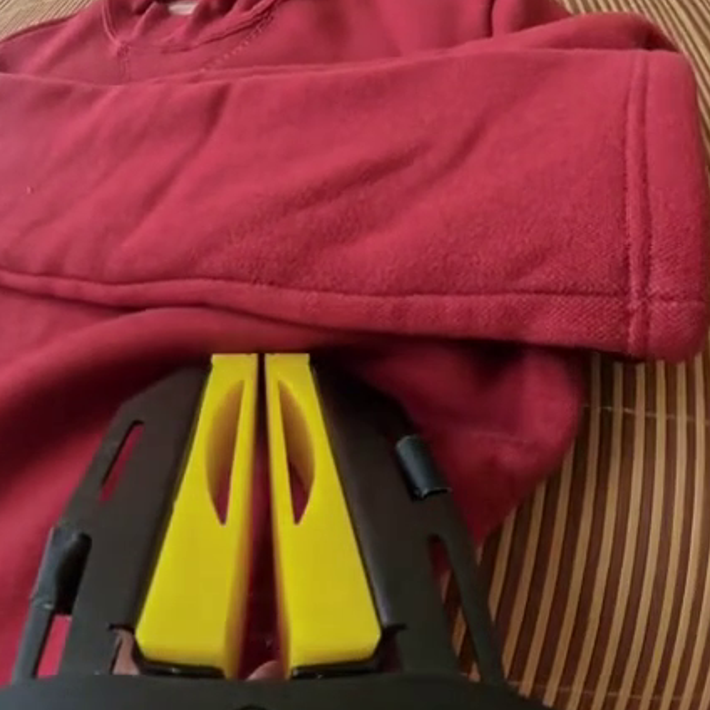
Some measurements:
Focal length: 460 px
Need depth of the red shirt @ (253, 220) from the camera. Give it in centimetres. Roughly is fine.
About 15 centimetres.

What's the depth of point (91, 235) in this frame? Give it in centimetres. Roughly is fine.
It's about 17 centimetres away.

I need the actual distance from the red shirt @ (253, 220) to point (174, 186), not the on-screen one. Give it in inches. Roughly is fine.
Just about 2 inches.

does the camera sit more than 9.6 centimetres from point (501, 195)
Yep

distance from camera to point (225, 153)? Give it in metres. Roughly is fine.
About 0.17 metres from the camera.

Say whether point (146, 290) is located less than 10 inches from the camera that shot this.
Yep

